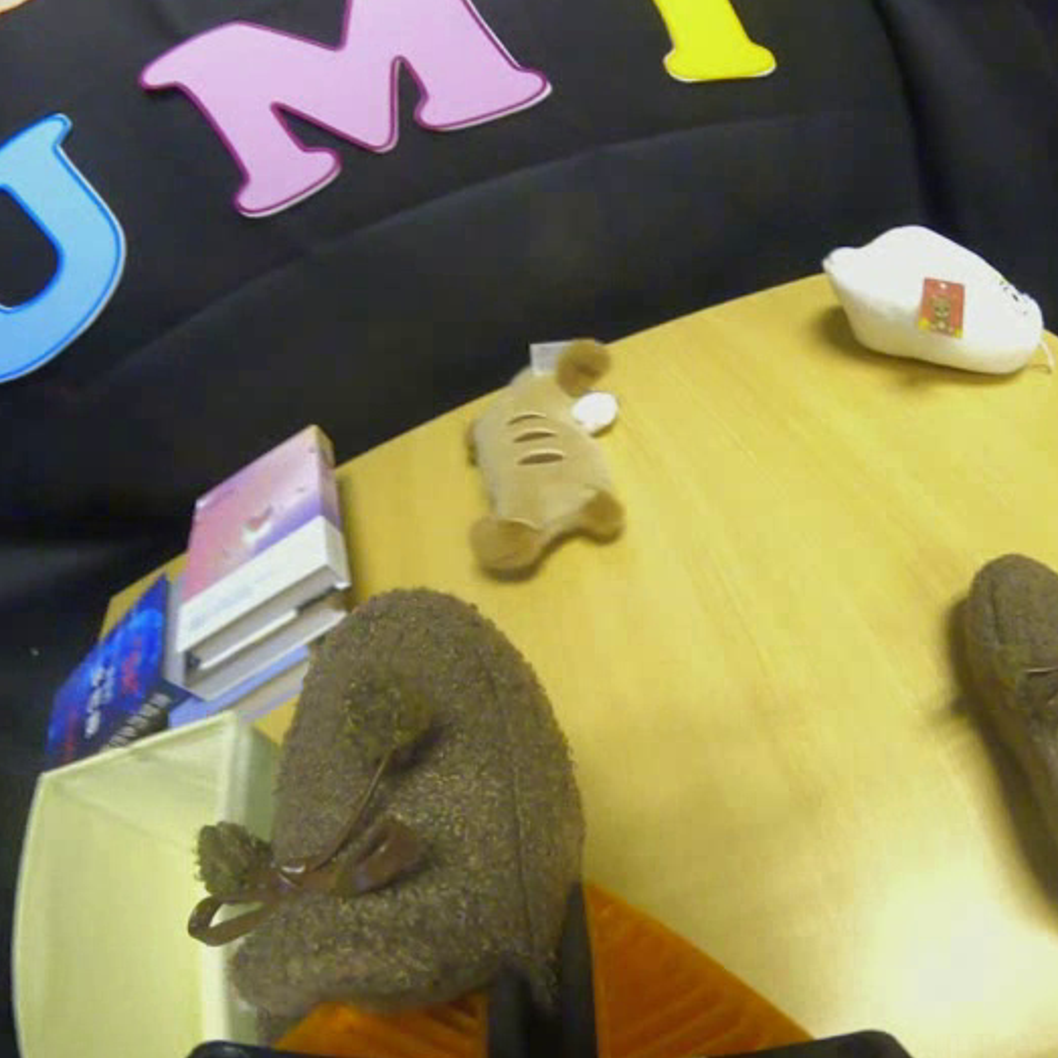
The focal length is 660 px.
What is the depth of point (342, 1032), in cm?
8.0
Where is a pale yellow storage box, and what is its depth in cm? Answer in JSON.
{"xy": [116, 921], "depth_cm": 32.0}
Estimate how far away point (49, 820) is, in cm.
31.3
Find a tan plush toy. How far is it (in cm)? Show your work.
Pixel: (541, 456)
Endpoints: (476, 467), (603, 454)
Apparent size = √((603 - 476)² + (467 - 454)²) = 128 px
True size ≈ 10.2 cm
Distance = focal length × true size / apparent size = 660 × 10.2 / 128 = 52.6 cm
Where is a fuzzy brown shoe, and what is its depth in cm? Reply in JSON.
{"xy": [419, 800], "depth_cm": 12.4}
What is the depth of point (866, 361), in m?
0.52
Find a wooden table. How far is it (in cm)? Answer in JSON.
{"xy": [794, 638], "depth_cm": 38.9}
